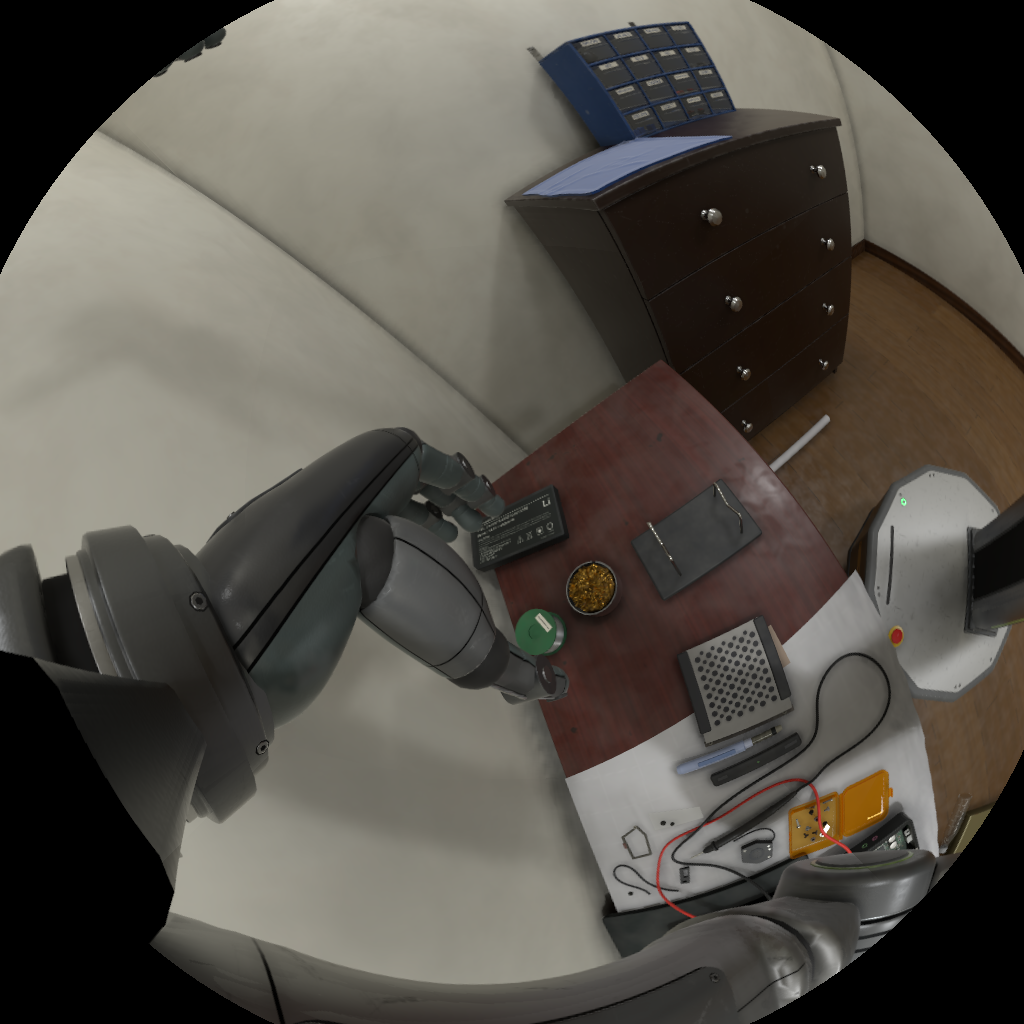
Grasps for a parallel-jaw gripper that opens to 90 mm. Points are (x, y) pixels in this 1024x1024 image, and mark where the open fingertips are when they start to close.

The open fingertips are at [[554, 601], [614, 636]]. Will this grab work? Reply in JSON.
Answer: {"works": false, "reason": "slips"}

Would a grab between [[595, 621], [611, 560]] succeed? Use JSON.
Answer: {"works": true}

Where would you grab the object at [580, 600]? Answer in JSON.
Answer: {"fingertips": [[579, 621], [612, 559]]}

